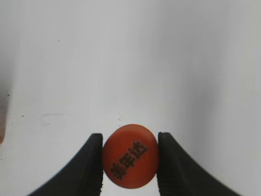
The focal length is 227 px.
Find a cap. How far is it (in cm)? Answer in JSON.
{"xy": [131, 156], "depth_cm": 10.8}
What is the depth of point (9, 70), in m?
0.317
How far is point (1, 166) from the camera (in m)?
0.320
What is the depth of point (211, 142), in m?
0.304
